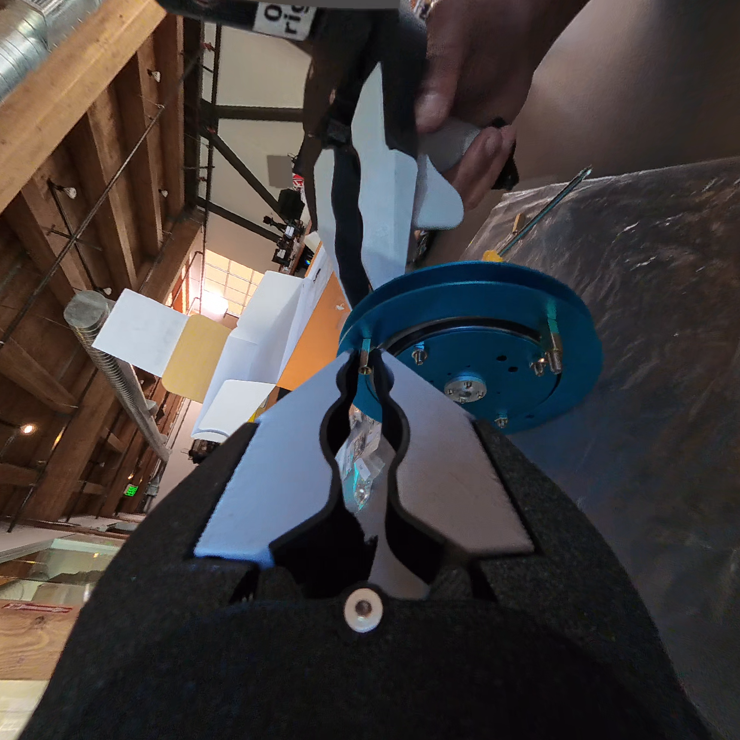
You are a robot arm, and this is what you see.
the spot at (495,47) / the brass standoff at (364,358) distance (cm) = 19
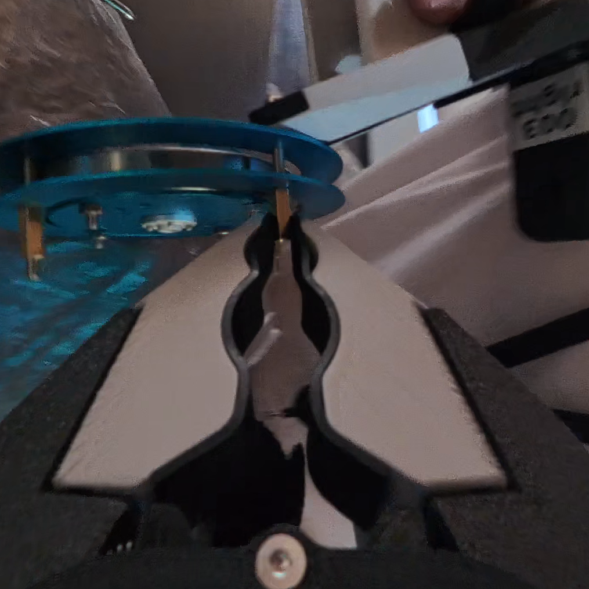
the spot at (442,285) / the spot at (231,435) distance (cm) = 24
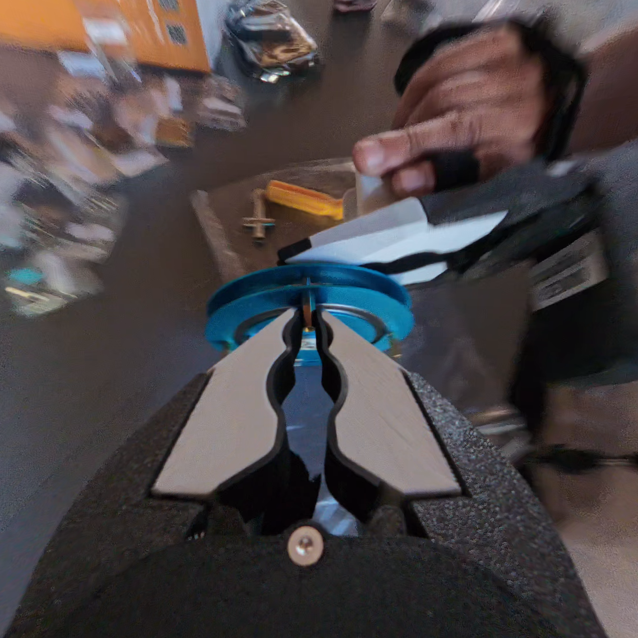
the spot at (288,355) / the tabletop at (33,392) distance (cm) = 22
